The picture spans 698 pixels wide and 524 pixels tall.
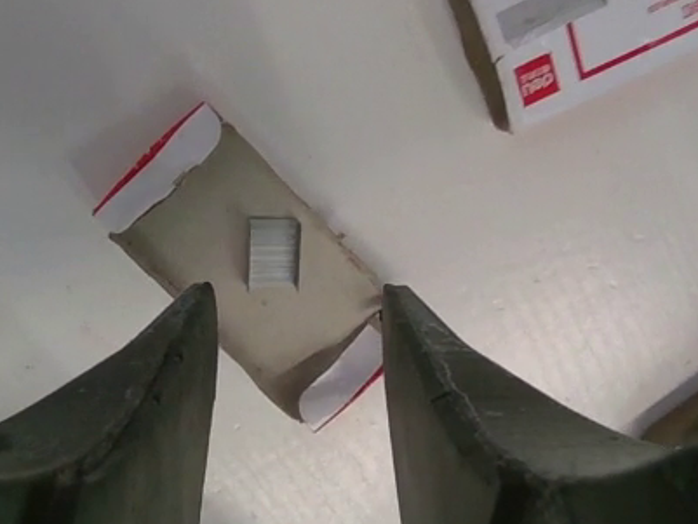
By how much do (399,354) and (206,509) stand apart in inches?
4.33

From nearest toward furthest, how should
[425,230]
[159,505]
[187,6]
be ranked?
[159,505]
[187,6]
[425,230]

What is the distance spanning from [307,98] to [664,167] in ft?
0.32

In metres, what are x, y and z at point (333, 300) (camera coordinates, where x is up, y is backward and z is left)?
(-0.009, -0.191, 0.004)

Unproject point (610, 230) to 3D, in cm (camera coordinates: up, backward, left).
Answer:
(0.9, -20.2, -6.9)

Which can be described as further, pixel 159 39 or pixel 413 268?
pixel 413 268

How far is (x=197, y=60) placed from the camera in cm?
17.4

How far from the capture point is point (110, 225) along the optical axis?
17.6 cm

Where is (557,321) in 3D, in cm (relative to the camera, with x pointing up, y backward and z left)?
(-1.6, -20.6, -5.6)

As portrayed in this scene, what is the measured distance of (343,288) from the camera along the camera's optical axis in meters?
0.19

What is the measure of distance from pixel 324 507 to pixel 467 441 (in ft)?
0.47

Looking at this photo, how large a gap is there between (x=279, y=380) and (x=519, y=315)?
0.216 ft

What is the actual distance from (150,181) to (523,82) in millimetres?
90

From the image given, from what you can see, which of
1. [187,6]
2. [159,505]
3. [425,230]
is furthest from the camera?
[425,230]

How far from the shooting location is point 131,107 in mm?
174

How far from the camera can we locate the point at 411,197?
0.626ft

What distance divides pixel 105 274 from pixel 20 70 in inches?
2.06

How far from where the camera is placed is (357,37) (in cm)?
17.9

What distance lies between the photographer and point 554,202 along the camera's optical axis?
7.77 inches

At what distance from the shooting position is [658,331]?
211 mm

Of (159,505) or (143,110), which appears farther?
(143,110)

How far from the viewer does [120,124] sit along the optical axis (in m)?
0.17
